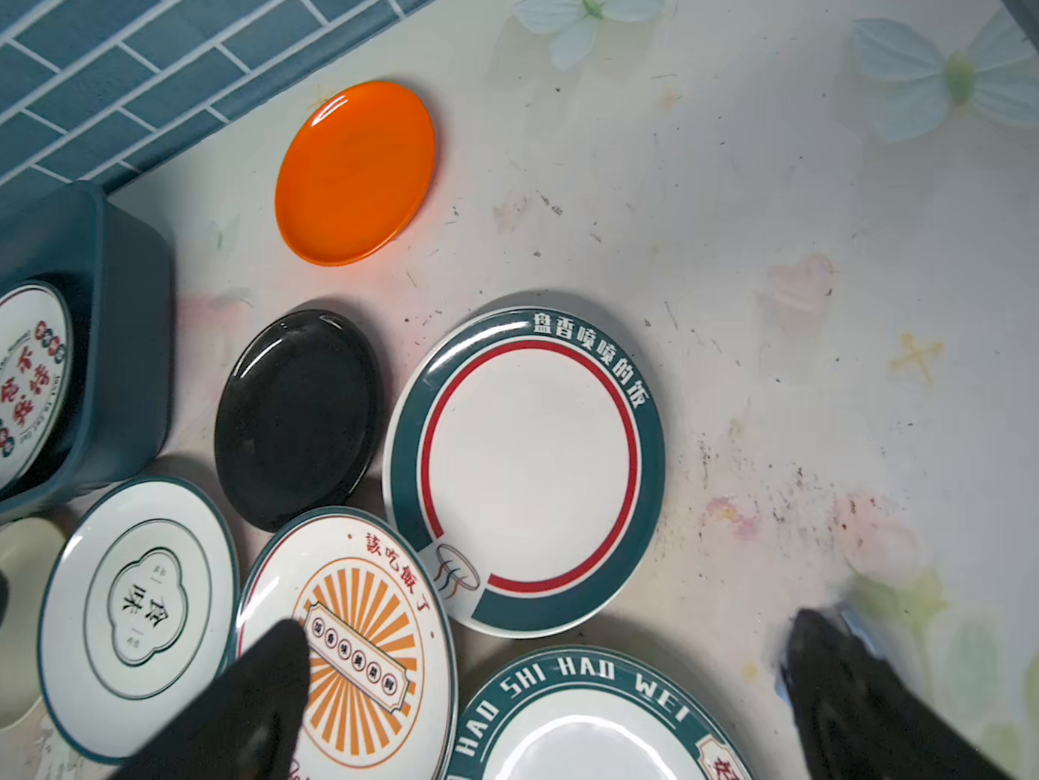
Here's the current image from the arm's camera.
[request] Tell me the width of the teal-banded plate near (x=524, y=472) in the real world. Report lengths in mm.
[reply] 176 mm
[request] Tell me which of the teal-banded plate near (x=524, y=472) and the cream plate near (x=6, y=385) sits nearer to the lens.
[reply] the teal-banded plate
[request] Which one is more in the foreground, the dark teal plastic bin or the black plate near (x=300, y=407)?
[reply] the black plate
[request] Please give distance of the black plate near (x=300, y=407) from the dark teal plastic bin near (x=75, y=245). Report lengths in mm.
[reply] 323 mm
